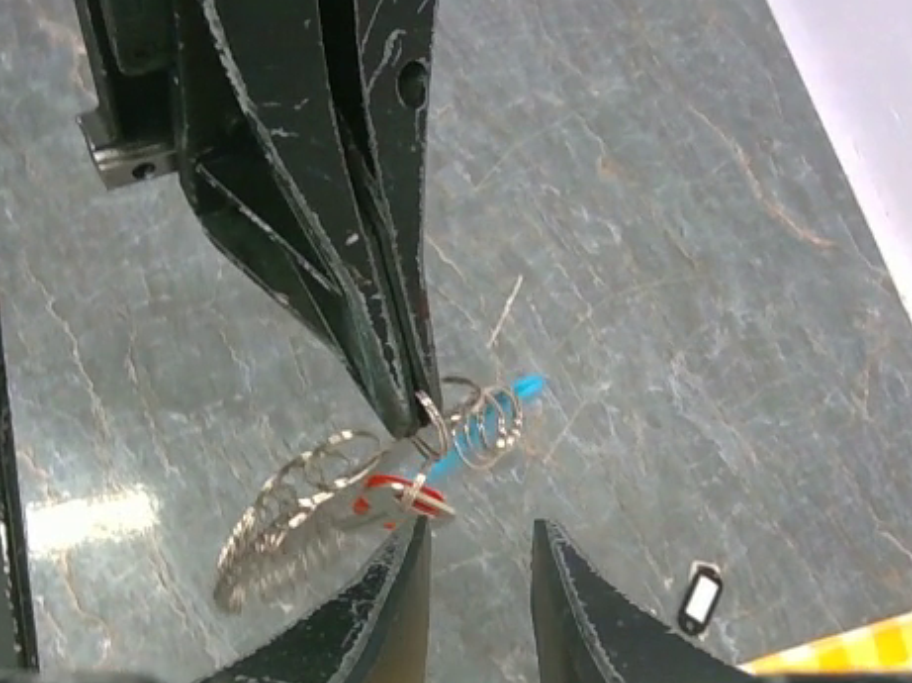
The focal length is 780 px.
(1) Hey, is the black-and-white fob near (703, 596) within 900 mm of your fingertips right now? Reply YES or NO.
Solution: YES
